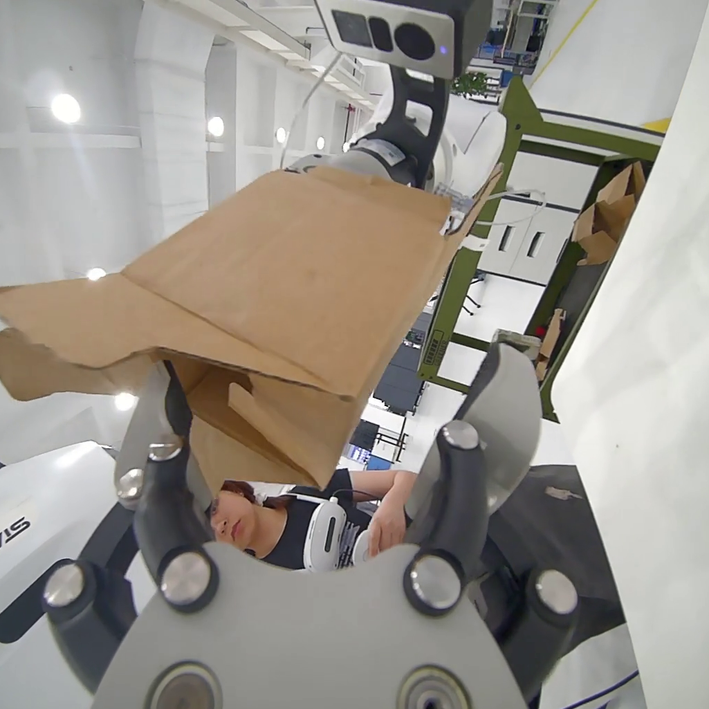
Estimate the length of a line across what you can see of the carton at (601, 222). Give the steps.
Actual span ≈ 23.7 cm
Endpoints: (582, 265), (627, 167)
Span in the image = √((627 − 582)² + (265 − 167)²) = 108 px
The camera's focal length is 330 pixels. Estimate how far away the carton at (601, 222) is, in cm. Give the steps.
Distance from the camera = focal length × actual span ÷ span in the image = 330 × 23.7 ÷ 108 = 72.4 cm
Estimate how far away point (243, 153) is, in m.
4.176
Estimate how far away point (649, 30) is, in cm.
119.0
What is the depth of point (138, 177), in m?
3.563
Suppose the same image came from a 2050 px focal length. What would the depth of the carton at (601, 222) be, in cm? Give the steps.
Distance from the camera = focal length × actual span ÷ span in the image = 2050 × 23.7 ÷ 108 = 449.9 cm
